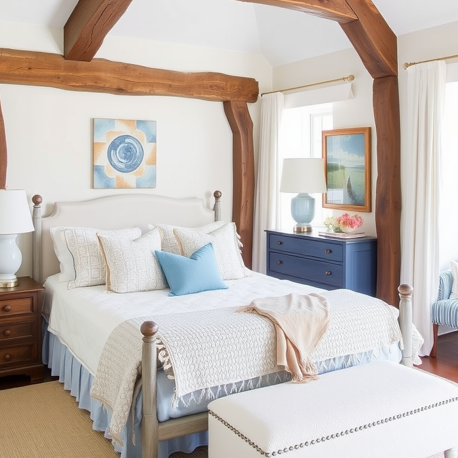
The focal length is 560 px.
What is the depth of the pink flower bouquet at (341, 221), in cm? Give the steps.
Edge pixels: (323, 222), (363, 222)
True size ≈ 32.6 cm
Size in pixels = 363 − 323 = 40 px
Distance from the camera = focal length × true size ÷ size in pixels = 560 × 32.6 ÷ 40 = 456.4 cm
